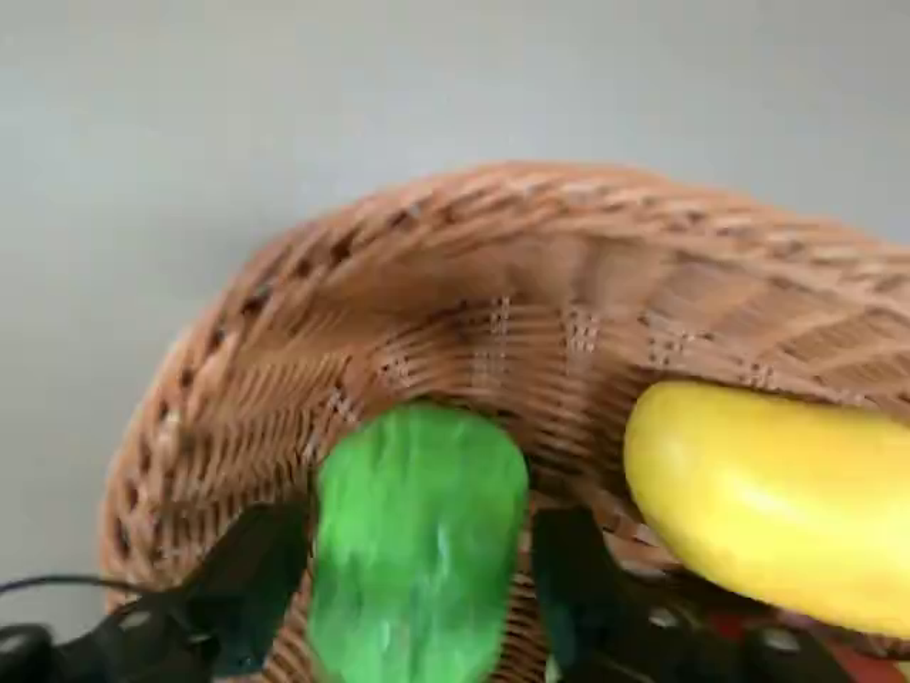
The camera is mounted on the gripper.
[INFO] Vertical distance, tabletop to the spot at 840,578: 2.6 in
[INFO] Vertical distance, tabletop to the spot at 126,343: 0.0 in
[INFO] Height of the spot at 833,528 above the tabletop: 2.6 in
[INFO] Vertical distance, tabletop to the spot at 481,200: 2.7 in
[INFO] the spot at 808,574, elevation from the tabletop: 2.5 in
